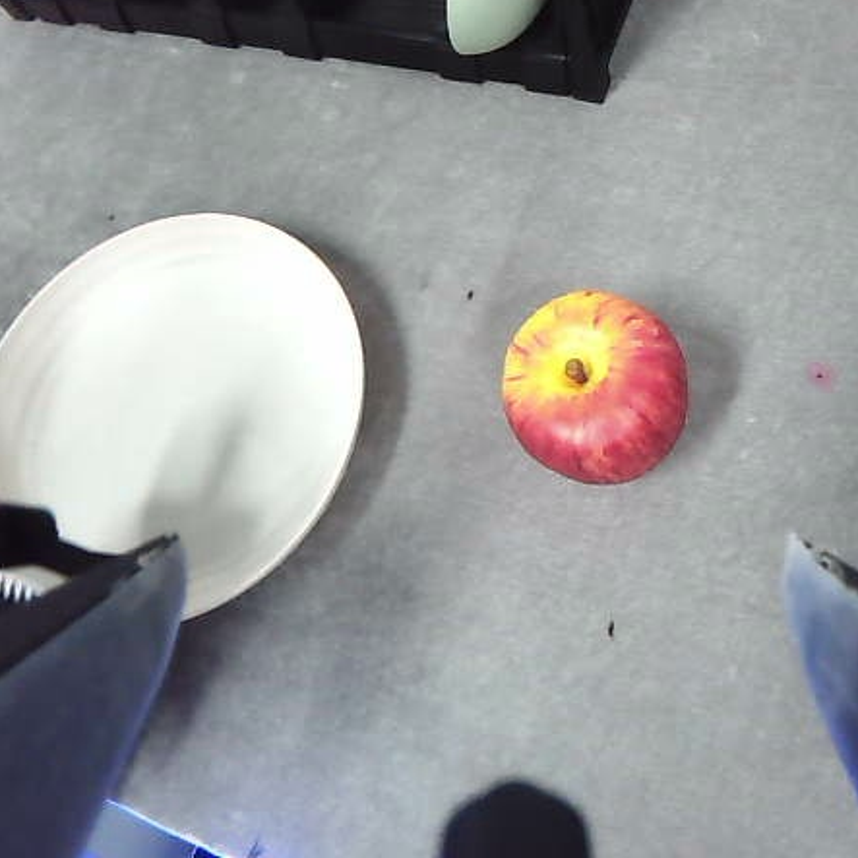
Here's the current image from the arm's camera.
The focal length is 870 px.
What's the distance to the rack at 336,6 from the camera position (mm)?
approx. 473 mm
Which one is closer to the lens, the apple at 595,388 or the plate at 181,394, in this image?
the apple
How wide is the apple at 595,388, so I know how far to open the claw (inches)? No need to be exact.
approx. 3 in
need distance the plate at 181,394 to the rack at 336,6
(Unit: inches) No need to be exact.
approx. 9 in
